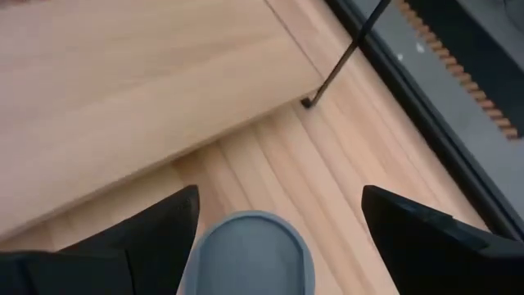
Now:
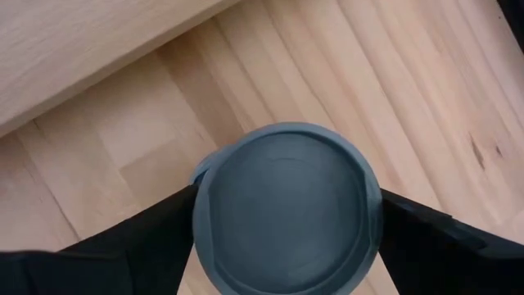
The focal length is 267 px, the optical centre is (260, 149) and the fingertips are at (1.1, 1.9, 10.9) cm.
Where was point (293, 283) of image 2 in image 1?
out of view
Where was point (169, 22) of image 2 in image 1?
[187, 146]
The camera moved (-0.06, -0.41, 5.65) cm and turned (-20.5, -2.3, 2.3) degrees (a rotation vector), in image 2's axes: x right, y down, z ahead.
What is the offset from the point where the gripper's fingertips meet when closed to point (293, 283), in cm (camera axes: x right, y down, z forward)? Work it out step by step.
Match in image 1: out of view, so can't triangulate
Depth by eye ≈ 9.8 cm
Right of the camera = (x - centre x) × depth / focal length = (293 - 260) × 9.8 / 267 = 1.2 cm
Down from the camera = (y - centre y) × depth / focal length = (283 - 149) × 9.8 / 267 = 4.9 cm
Offset = (right, down, depth) - fingertips = (1.2, 4.9, 9.8) - (1.1, 1.9, 10.9) = (0.1, 3.0, -1.1) cm
Would closing now pinch that exact spot? no
